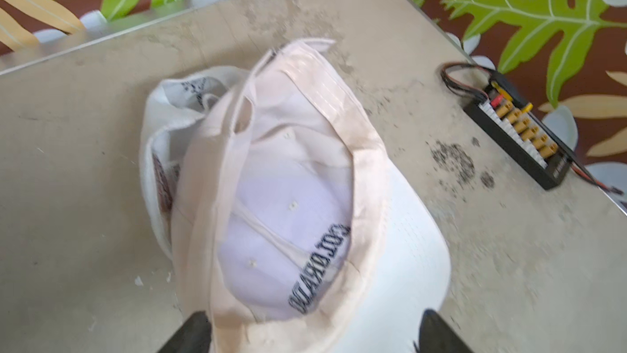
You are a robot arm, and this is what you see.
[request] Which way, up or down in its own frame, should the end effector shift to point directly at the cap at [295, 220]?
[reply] Move down.
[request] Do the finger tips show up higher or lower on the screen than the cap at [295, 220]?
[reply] In the frame, the finger tips appear lower than the cap at [295, 220].
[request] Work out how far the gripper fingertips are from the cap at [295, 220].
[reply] 7.0 in, roughly.
